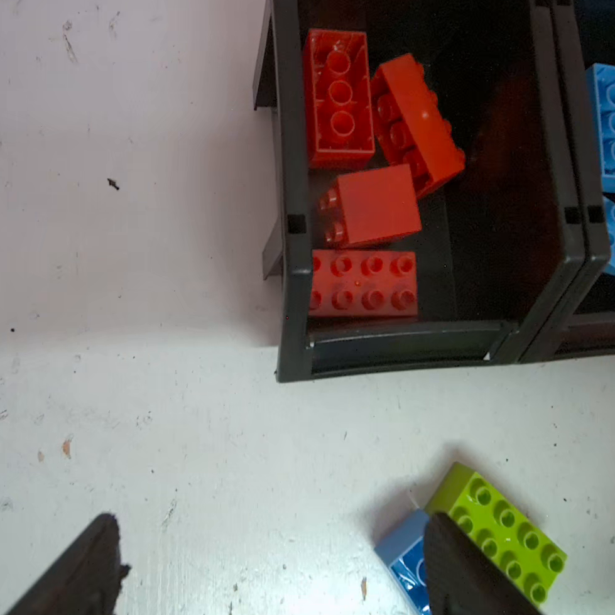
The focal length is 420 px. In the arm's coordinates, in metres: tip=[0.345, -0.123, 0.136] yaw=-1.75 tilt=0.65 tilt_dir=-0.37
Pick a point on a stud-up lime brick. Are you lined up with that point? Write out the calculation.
Stud-up lime brick: at (507, 537)
Spot straight below the gripper: (232, 451)
Error right in the image ≈ 0.137 m
Error up in the image ≈ -0.039 m
Image right, in the arm's axes = (cos(yaw), sin(yaw)) = (cos(-1.75), sin(-1.75)) = (-0.178, -0.984)
Image up, in the arm's axes = (-sin(yaw), cos(yaw)) = (0.984, -0.178)
Move = error right * image right + error up * image up = 0.137 * (-0.178, -0.984) + (-0.039) * (0.984, -0.178) = (-0.063, -0.128) m
New position = tip + move = (0.345, -0.123) + (-0.063, -0.128) = (0.282, -0.251) m
Length of the move = sqrt((-0.063)^2 + (-0.128)^2) = 0.143 m
Lined up (within 0.02 m)? 0.143 >= 0.02, so no
